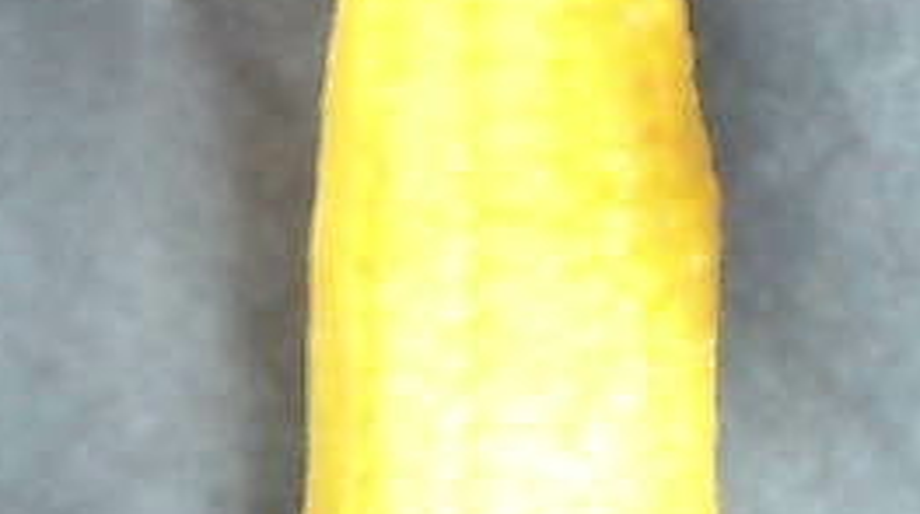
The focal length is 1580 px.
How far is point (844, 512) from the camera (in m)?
0.188
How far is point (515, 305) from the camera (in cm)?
14.6
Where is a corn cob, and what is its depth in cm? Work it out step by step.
Location: (512, 442)
Endpoints: (309, 395), (715, 395)
Size in pixels = 715 − 309 = 406 px
Physical size ≈ 4.0 cm
Depth = focal length × physical size ÷ size in pixels = 1580 × 4.0 ÷ 406 = 15.6 cm
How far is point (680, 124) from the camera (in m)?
0.153
